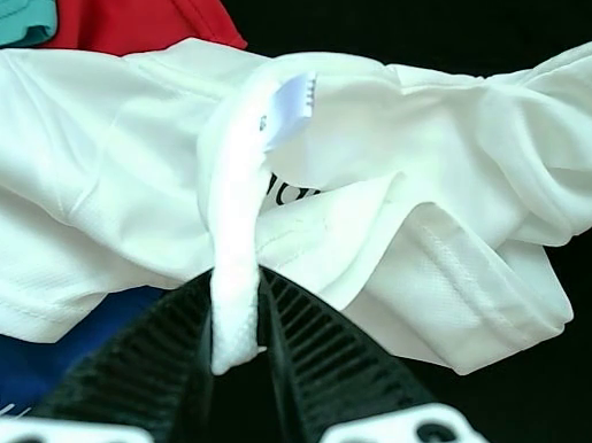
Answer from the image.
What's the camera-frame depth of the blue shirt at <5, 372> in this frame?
The distance between the lens and the blue shirt at <5, 372> is 232 mm.
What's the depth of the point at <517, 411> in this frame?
The distance between the lens and the point at <517, 411> is 253 mm.
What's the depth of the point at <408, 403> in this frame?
The distance between the lens and the point at <408, 403> is 87 mm.
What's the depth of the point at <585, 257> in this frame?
The distance between the lens and the point at <585, 257> is 244 mm.
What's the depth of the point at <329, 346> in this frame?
The distance between the lens and the point at <329, 346> is 98 mm.
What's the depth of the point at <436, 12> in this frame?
The distance between the lens and the point at <436, 12> is 239 mm.
